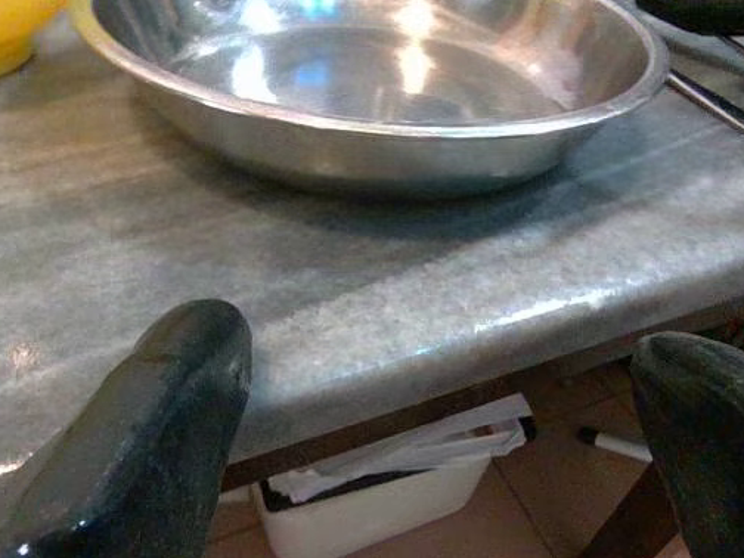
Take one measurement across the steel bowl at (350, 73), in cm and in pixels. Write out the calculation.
Physical size ≈ 12.8 cm
Endpoints: (130, 73), (666, 73)
Apparent size = 666 − 130 = 536 px
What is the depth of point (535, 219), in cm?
15.2
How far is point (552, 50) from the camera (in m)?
0.204
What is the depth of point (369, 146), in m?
0.123
